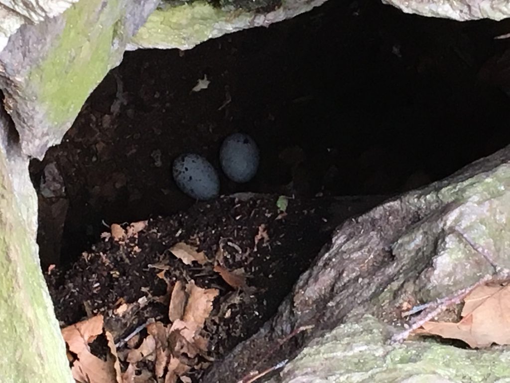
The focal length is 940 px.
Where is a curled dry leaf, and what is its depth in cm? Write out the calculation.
Location: (198, 303)
Endpoints: (193, 322), (202, 288)
Size in pixels = √((202 - 193)² + (322 - 288)²) = 35 px
True size ≈ 3.7 cm
Distance from the camera = focal length · true size / size in pixels = 940 · 3.7 / 35 = 99.4 cm
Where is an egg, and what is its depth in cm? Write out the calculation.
Location: (239, 157)
Endpoints: (237, 132), (241, 182)
Size in pixels = √((241 - 237)² + (182 - 132)²) = 50 px
True size ≈ 6.7 cm
Distance from the camera = focal length · true size / size in pixels = 940 · 6.7 / 50 = 126.0 cm
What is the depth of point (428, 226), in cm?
78.1
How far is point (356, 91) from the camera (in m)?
1.324
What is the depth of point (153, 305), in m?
1.012
